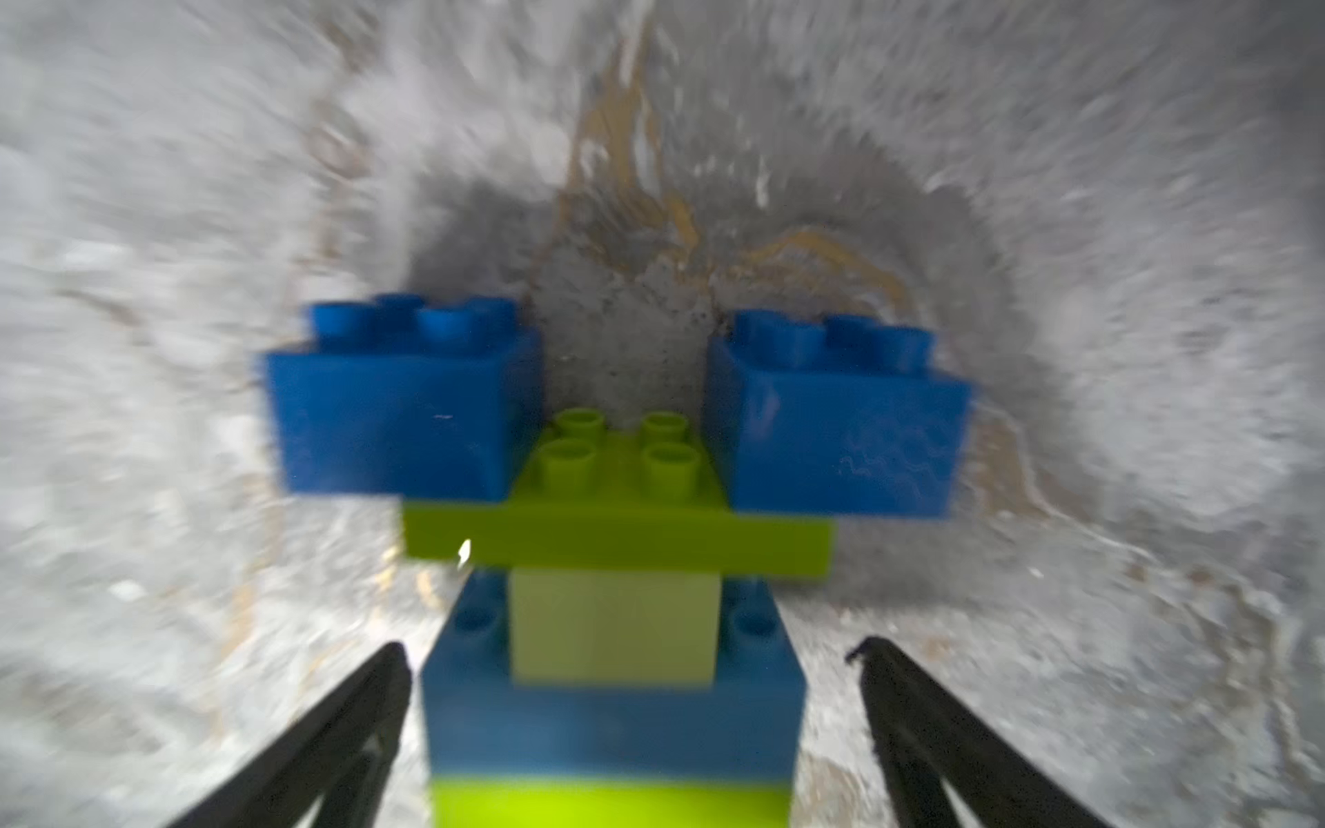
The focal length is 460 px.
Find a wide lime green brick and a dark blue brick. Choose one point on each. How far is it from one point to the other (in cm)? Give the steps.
Wide lime green brick: at (471, 803), depth ≈ 7.6 cm
Dark blue brick: at (407, 401), depth ≈ 6.2 cm
Offset across the image ≈ 6.2 cm
Depth offset = 7.6 − 6.2 = 1.4 cm
Total distance = √(offset across the image² + depth offset²) = √(6.2² + 1.4²) = 6.4 cm
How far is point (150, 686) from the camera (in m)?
0.111
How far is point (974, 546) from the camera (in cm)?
11.0
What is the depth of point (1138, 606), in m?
0.116
